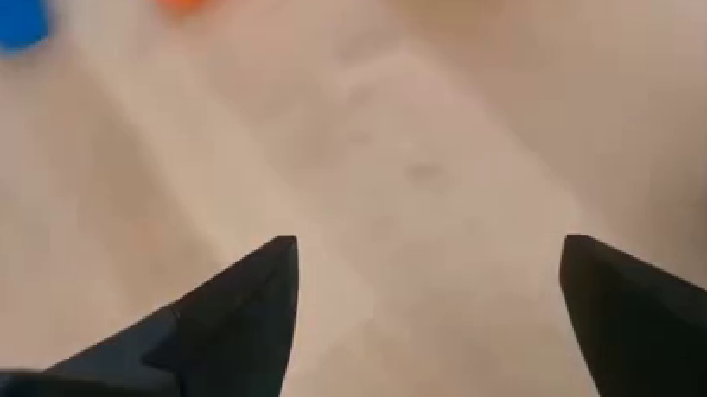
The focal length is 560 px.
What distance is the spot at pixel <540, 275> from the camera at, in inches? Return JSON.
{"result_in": 8.9}

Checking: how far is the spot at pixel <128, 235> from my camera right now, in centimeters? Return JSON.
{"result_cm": 27.5}

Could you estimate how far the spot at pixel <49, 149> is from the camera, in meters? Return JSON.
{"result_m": 0.298}

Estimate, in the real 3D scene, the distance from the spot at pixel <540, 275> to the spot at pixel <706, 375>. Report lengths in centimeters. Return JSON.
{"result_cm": 16.5}

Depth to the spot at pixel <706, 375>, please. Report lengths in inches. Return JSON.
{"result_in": 2.6}

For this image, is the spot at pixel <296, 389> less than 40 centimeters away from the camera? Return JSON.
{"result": true}

